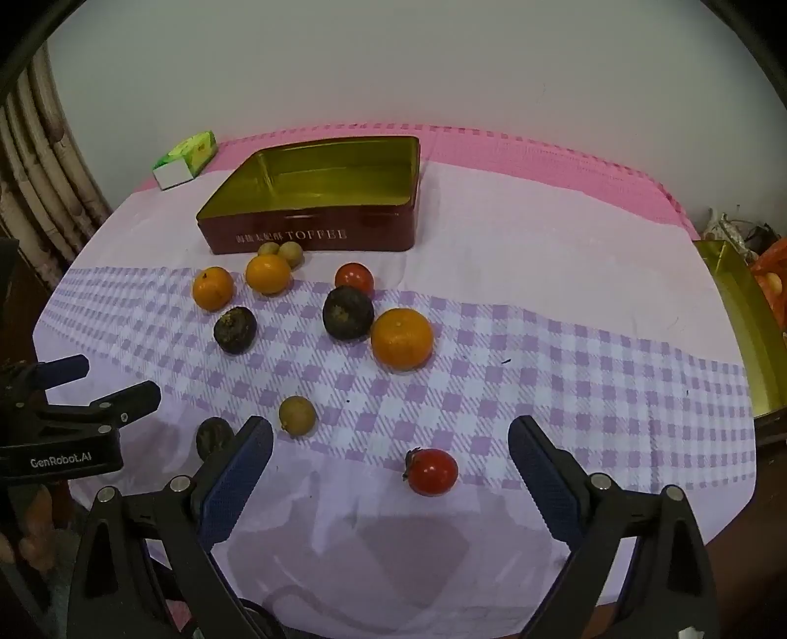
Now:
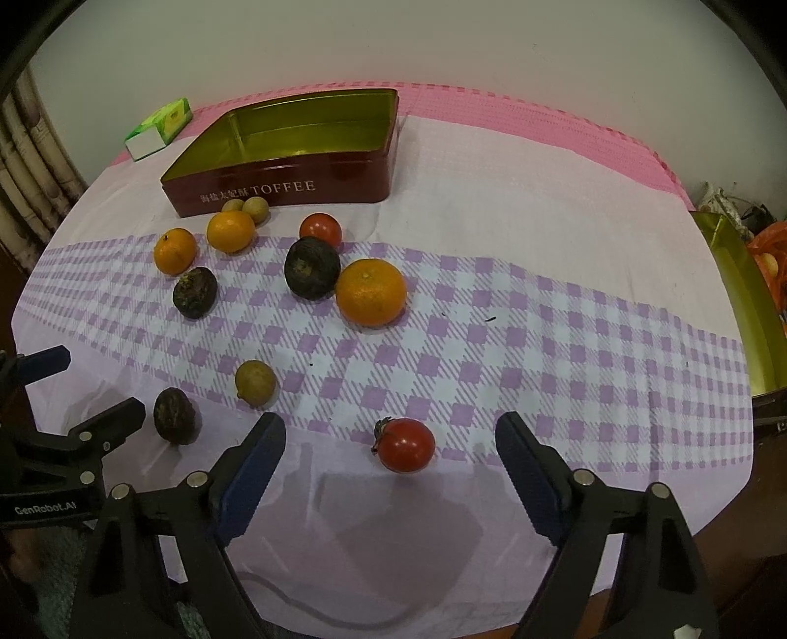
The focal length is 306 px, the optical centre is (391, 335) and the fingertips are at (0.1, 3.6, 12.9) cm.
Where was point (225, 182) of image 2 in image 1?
[260, 225]
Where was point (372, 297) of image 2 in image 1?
[404, 343]
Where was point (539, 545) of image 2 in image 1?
[543, 558]
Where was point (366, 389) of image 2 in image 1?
[397, 424]
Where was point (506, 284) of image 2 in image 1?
[520, 328]
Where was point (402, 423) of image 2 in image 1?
[429, 452]
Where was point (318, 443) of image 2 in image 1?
[354, 469]
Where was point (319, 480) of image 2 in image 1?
[355, 501]
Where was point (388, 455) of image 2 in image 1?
[417, 480]
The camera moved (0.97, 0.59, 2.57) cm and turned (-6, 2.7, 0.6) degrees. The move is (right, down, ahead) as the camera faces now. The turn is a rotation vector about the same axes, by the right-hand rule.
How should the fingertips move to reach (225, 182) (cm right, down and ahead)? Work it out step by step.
In image 1: (260, 225)
Lens distortion: too large to triangulate
Depth ≈ 21.3 cm
Right of the camera ≈ -14.6 cm
Down from the camera ≈ -13.5 cm
Offset = (right, down, depth) − fingertips = (-14.6, -13.5, 21.3) − (0.1, 3.6, 12.9) = (-14.7, -17.1, 8.4) cm
Would the fingertips close on that exact spot? no
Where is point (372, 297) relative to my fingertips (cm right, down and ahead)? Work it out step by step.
In image 1: (404, 343)
Lens distortion: small
With the camera's turn undone = (404, 343) rotated by (6, -2.7, -0.6) degrees = (389, 311)
Parallax in x = 389 − 372 = 17 px
Pixels from centre = 389 − 391 = -2 px
Depth = (focal length × move right − pixels from centre × move ahead) / parallax = (306 × 0.97 − (-2) × 2.57) / 17 = (296.82 − (-5.14)) / 17 = 301.96 / 17 = 17.8 cm
Right of the camera = (x − centre x) × depth / focal length = (372 − 391) × 17.8 / 306 = -1.1 cm
Down from the camera = (y − centre y) × depth / focal length = (297 − 335) × 17.8 / 306 = -2.2 cm
Offset = (right, down, depth) − fingertips = (-1.1, -2.2, 17.8) − (0.1, 3.6, 12.9) = (-1.2, -5.8, 4.9) cm
Would the fingertips close on that exact spot? no
